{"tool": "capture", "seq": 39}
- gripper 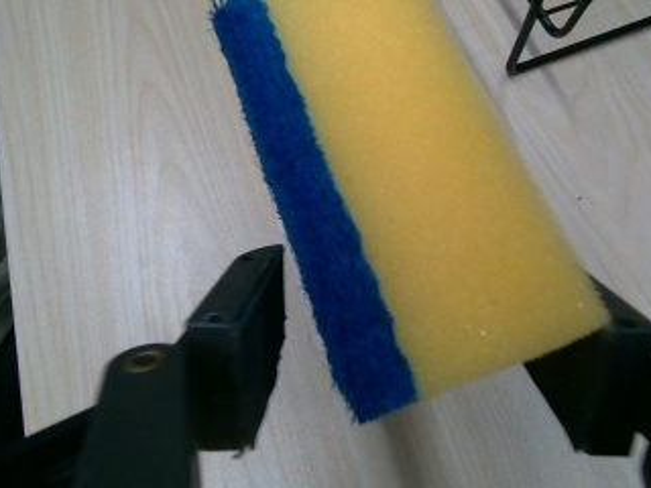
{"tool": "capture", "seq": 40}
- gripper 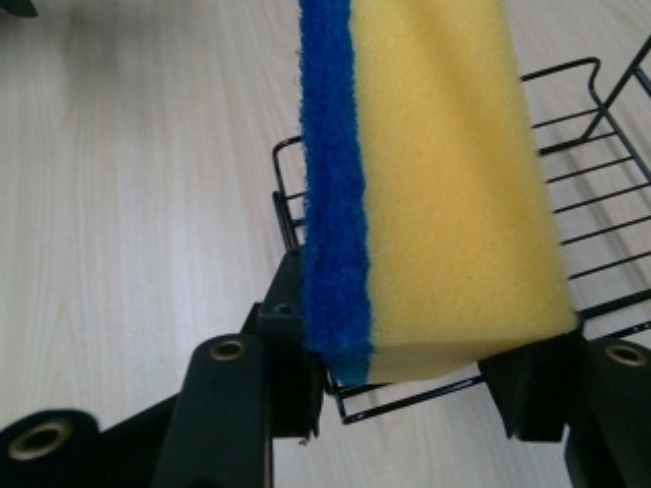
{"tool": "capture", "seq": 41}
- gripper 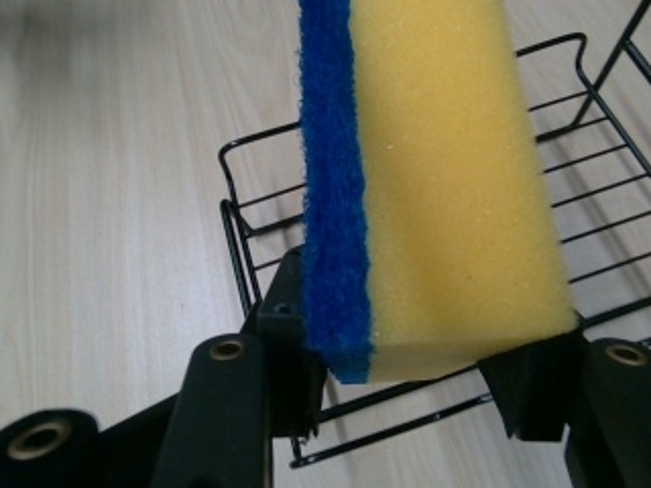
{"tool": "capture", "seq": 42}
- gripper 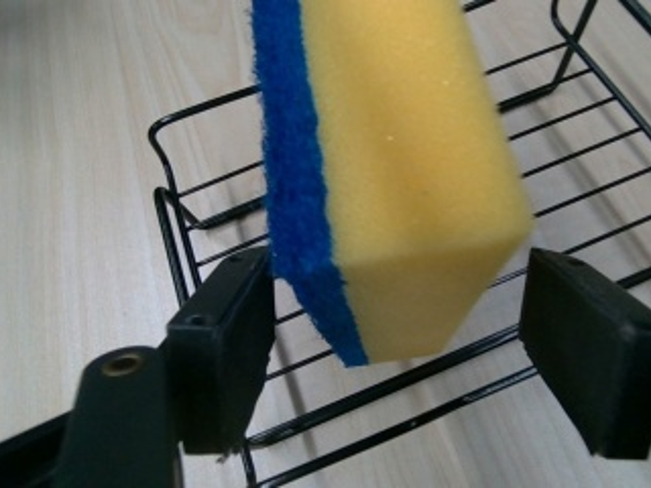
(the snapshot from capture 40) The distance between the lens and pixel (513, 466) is 21.3cm.
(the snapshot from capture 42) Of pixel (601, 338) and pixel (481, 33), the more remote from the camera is pixel (481, 33).
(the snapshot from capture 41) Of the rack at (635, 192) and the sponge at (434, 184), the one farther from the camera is the rack.
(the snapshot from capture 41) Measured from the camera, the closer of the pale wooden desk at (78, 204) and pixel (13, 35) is the pale wooden desk at (78, 204).
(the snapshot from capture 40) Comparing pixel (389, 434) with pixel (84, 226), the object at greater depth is pixel (84, 226).
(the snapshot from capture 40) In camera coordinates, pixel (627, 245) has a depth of 24.9cm.
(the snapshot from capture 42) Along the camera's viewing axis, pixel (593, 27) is 23.6cm out.
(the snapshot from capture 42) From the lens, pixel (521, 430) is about 17.0cm away.
